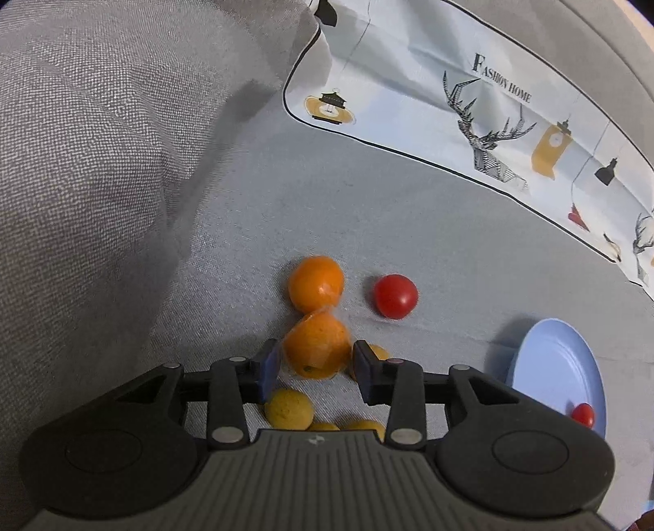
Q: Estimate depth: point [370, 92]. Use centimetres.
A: approx. 36.2 cm
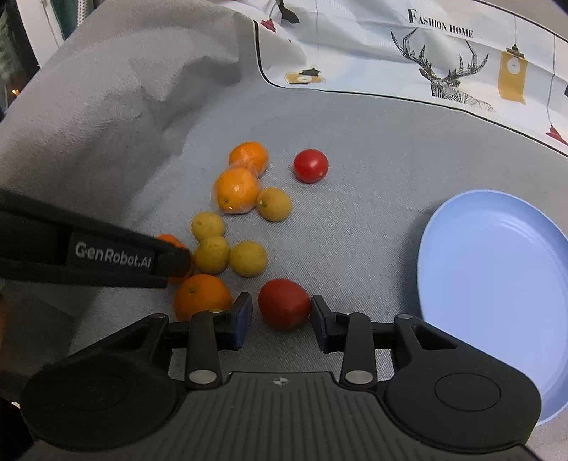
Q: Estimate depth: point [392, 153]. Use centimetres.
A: approx. 25.1 cm
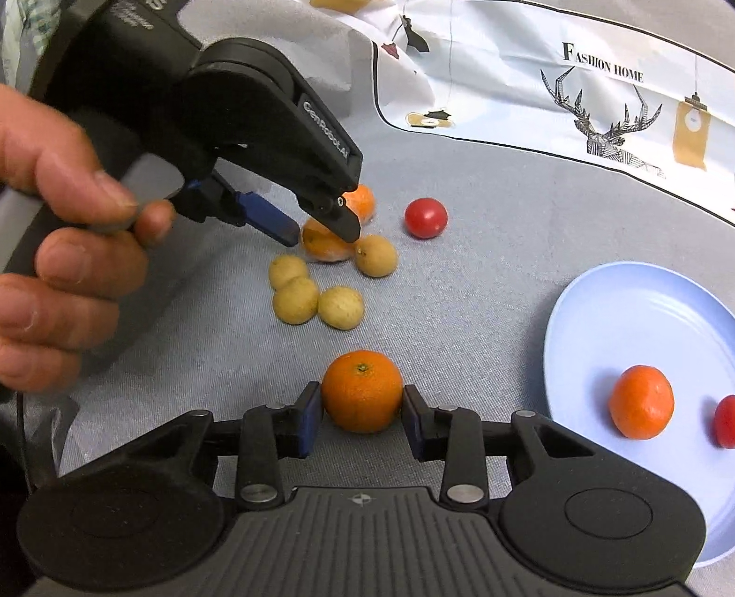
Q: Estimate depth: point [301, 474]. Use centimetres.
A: approx. 14.6 cm
